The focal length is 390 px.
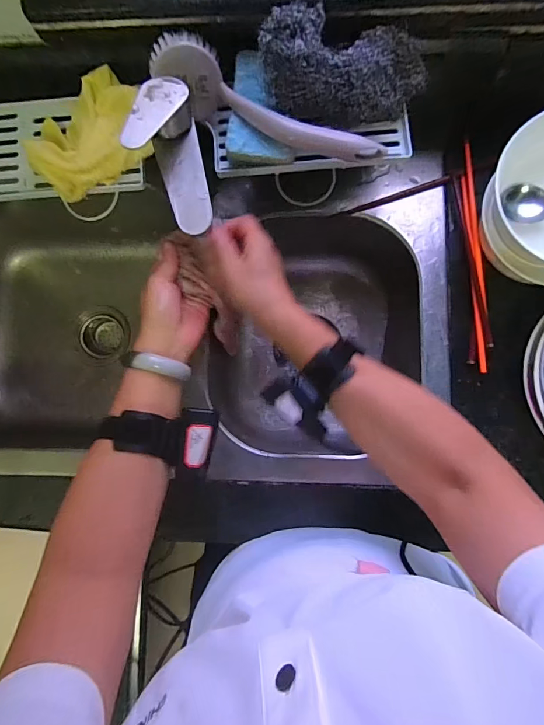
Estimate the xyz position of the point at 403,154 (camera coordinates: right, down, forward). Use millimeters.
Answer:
(139, -221, 410)

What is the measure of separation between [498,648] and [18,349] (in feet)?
2.584

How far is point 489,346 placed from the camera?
440 millimetres

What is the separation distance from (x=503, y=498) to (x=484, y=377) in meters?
0.223

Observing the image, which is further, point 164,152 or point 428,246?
point 428,246

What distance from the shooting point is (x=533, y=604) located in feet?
0.648

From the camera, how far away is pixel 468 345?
457 mm

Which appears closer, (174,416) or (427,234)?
(174,416)

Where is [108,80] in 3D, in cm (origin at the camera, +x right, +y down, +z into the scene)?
(-17.5, -30.3, 41.5)

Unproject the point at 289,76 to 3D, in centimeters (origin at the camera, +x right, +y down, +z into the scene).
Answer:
(1.7, -26.8, 36.2)

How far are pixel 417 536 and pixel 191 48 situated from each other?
540mm

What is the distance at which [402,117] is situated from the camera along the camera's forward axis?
1.352 ft

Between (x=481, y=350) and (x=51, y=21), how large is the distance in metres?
0.562

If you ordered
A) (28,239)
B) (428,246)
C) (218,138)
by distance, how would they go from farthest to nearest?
(28,239) → (428,246) → (218,138)

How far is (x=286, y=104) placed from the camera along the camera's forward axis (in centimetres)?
37.9

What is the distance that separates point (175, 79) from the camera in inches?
14.40

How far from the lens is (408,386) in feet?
1.056

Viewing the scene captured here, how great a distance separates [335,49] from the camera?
1.157 ft

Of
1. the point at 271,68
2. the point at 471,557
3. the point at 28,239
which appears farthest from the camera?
the point at 28,239

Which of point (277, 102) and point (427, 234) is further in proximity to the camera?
point (427, 234)

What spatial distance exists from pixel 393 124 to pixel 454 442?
0.342 metres

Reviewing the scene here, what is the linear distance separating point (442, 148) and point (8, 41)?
20.26 inches

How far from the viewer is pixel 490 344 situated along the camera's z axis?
44.0 centimetres
